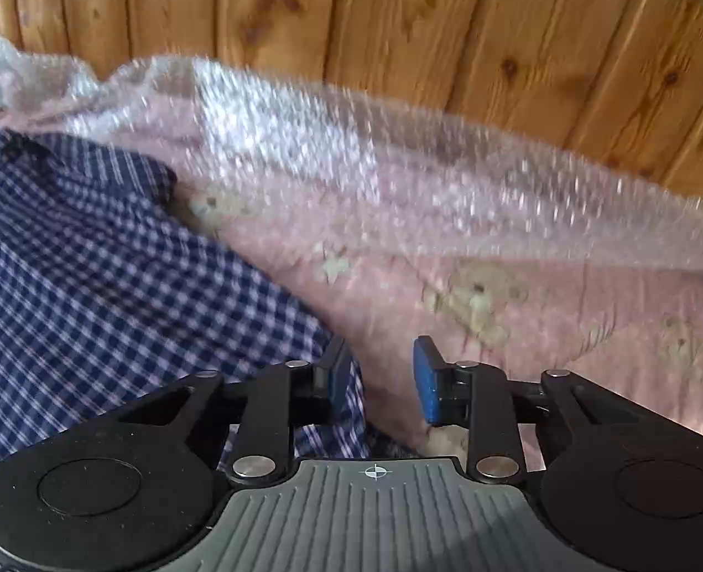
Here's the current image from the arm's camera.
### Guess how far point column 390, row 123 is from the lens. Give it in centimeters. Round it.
25

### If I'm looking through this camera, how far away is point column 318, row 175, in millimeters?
267

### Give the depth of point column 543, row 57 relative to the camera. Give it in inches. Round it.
8

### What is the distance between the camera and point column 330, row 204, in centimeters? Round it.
27

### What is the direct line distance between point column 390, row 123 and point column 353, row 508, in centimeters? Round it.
24

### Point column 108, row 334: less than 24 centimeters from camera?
yes

